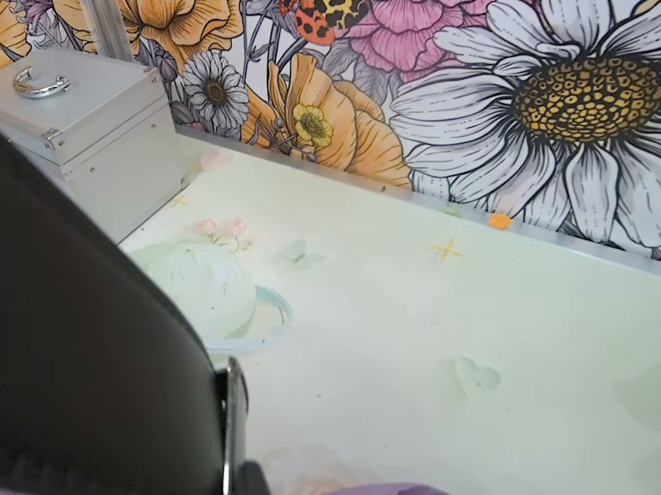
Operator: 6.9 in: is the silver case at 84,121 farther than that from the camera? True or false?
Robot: True
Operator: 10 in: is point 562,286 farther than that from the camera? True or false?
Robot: True
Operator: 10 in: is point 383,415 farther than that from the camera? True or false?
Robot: True
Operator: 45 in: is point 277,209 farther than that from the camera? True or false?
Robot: False
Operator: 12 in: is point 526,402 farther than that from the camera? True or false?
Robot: True
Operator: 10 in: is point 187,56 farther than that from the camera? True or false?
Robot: True
